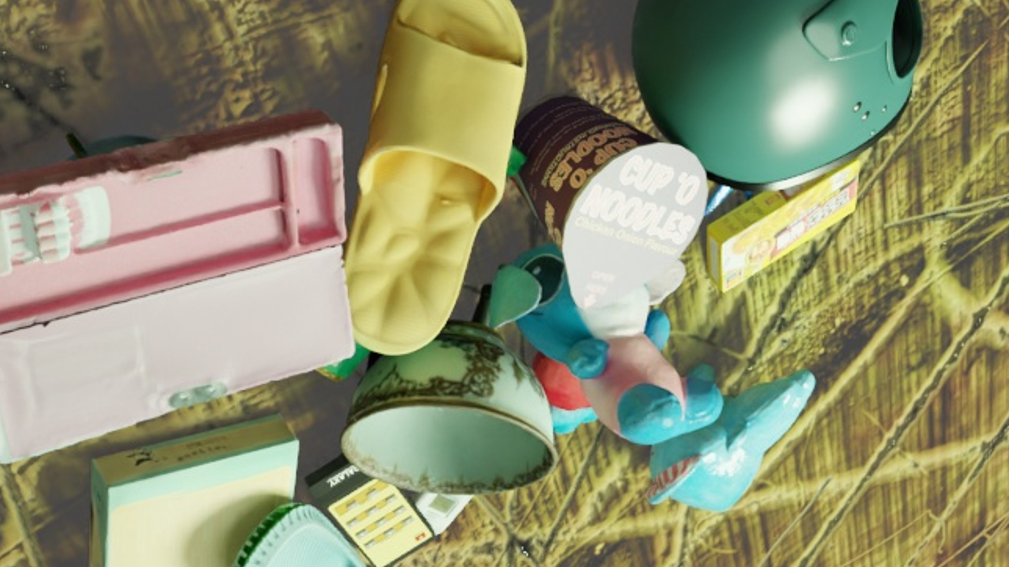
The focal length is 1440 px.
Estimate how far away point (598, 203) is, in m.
0.994
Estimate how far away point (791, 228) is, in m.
1.250
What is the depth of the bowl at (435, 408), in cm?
107.2
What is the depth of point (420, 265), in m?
0.989
